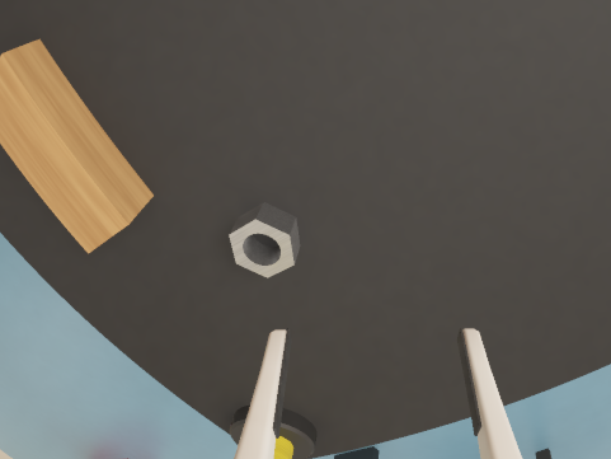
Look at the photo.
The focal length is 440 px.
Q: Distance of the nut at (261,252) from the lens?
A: 0.283 meters
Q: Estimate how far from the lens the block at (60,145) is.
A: 0.231 meters
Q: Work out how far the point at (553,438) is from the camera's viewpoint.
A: 1.478 meters
